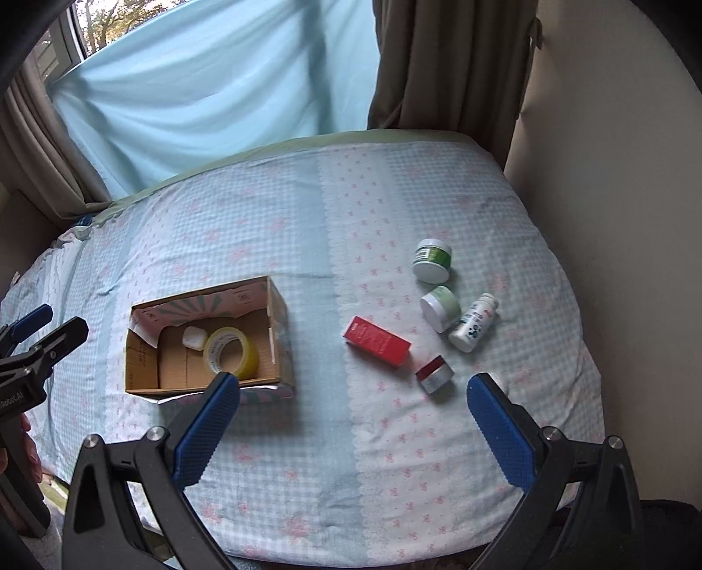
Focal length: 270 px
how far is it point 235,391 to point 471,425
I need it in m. 0.402
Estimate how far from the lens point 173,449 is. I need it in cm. 6.0
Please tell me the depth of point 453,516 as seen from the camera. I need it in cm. 30.7
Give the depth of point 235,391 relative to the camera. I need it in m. 0.106
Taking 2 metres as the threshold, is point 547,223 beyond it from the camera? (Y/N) N
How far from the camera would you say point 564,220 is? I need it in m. 0.572
